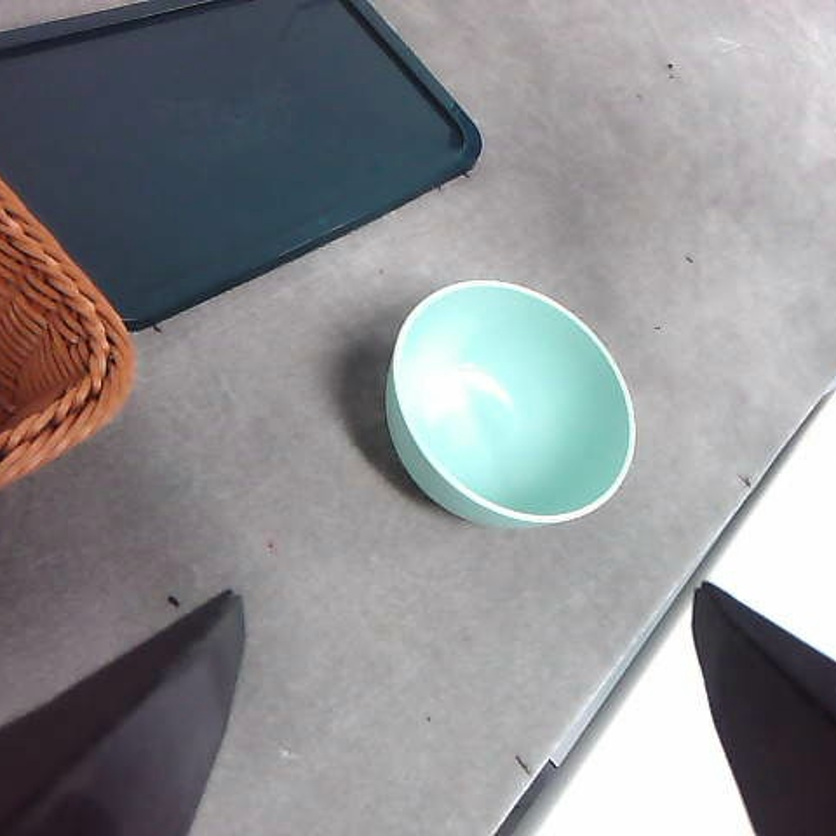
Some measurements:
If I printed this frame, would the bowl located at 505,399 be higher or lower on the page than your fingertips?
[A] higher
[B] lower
A

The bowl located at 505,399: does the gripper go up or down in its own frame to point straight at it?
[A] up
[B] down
B

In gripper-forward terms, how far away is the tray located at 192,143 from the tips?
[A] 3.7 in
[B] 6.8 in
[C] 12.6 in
C

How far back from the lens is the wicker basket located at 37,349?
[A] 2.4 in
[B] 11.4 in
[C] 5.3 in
B

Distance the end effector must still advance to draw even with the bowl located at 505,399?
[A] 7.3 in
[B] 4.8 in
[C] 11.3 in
C

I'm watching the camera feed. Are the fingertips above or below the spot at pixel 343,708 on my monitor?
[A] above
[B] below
A

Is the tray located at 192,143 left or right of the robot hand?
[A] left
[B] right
A

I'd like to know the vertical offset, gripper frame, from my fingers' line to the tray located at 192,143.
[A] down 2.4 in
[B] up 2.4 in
B

